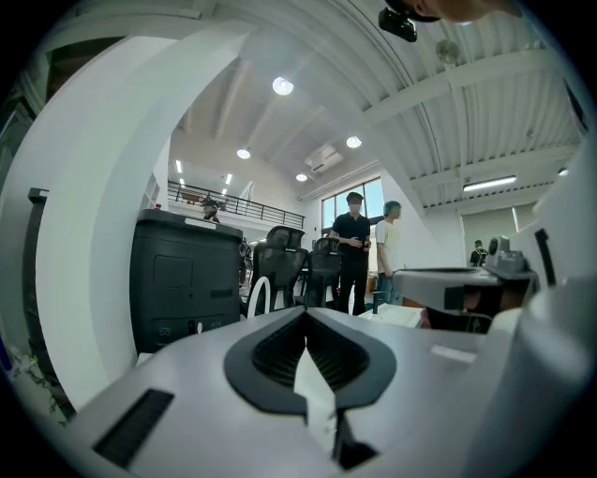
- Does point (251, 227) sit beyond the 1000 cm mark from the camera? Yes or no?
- No
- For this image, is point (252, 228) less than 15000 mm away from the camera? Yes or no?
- Yes
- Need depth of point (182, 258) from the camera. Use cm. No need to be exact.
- 49 cm
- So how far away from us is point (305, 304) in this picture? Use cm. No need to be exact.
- 139 cm
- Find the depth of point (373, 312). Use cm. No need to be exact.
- 101 cm
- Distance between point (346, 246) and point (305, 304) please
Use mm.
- 868 mm
